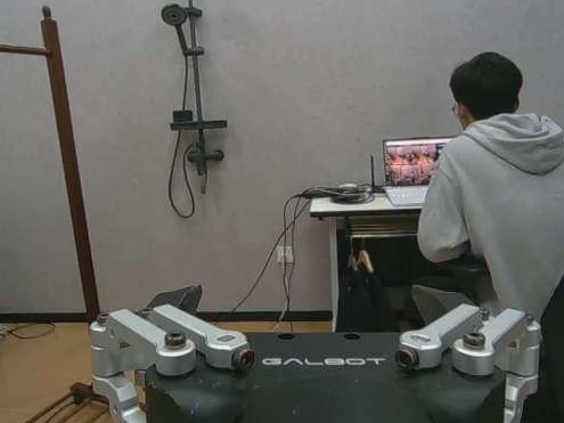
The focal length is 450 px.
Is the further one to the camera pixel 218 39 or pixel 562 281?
pixel 218 39

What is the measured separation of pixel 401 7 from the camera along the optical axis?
2103mm

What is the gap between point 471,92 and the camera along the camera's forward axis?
1276 millimetres

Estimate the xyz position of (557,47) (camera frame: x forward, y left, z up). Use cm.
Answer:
(206.6, -131.5, 78.3)

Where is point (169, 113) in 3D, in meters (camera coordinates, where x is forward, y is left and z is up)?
(2.341, 0.593, 0.519)

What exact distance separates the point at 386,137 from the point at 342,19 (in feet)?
2.035

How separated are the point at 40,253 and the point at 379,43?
7.265 ft

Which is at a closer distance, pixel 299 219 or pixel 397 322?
pixel 397 322

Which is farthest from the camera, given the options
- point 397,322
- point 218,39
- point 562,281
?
point 218,39

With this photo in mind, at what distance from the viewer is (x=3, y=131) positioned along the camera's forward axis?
2.466 meters

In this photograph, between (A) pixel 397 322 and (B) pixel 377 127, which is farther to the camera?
(B) pixel 377 127

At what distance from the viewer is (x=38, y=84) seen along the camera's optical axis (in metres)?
2.384

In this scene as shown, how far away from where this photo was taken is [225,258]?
2.491 metres

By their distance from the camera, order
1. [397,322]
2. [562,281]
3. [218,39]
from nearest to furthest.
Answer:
[562,281]
[397,322]
[218,39]

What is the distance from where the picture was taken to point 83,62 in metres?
2.328

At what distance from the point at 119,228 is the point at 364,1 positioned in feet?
5.799

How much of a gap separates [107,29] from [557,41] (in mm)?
2231

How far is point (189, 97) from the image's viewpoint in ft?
7.576

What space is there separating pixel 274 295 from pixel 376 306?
3.000 feet

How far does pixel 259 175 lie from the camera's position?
2.365 m

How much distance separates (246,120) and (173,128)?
0.372m

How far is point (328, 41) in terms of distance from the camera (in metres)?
2.175

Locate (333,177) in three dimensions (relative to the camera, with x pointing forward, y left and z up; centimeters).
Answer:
(232.7, -26.9, 18.0)
